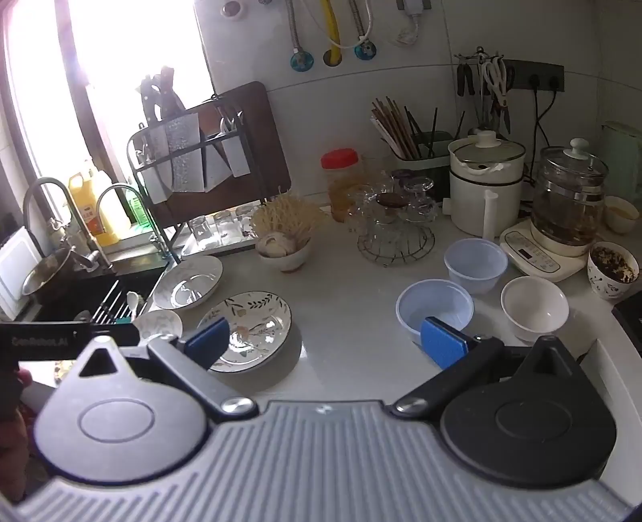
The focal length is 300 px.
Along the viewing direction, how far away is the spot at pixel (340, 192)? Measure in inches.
28.6

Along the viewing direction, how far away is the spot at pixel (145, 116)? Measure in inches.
20.6

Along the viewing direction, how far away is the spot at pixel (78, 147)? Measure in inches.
32.0

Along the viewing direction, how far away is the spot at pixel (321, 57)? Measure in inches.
24.3

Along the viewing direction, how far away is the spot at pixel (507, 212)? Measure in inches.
21.0

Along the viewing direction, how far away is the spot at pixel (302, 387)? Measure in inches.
15.7

